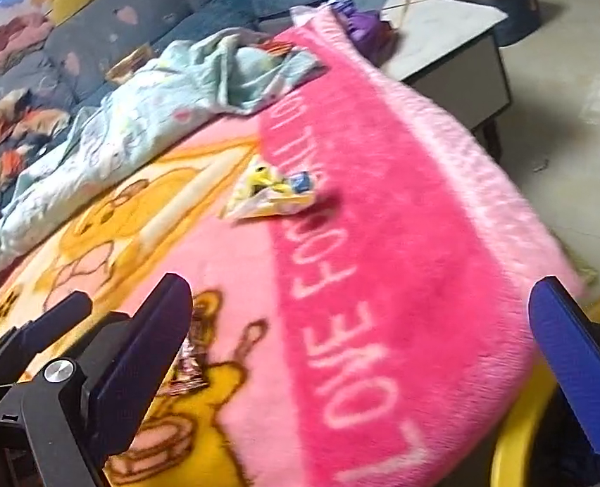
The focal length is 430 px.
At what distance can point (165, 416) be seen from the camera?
31.5 centimetres

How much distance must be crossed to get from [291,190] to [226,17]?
220.3 cm

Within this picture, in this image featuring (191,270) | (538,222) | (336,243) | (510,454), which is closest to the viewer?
(510,454)

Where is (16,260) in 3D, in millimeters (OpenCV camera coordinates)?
(-573, 63, 738)

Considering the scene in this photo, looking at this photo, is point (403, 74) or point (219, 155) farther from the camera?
point (403, 74)

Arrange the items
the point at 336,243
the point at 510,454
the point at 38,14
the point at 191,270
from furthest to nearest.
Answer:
the point at 38,14 > the point at 191,270 > the point at 336,243 > the point at 510,454

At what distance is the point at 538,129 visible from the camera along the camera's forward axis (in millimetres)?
1063

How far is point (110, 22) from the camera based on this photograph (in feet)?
7.517

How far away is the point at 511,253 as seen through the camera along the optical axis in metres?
0.259

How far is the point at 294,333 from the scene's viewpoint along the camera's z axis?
31.4cm

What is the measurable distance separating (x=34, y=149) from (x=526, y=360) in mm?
2218

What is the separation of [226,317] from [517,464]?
0.247m

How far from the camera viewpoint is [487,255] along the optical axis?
0.881 feet

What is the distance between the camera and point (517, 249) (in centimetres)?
25.8

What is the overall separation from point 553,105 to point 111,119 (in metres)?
1.191

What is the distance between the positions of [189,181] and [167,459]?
0.370 m

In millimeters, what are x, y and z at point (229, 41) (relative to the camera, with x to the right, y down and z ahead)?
(-122, -319, 635)

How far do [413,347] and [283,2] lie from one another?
2051 mm

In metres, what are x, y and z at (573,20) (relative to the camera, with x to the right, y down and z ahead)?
(1.089, -0.865, 1.300)

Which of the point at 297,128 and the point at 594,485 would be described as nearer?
the point at 594,485

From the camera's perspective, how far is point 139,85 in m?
0.737

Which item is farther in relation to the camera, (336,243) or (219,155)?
(219,155)

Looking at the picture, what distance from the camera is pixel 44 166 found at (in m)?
0.773
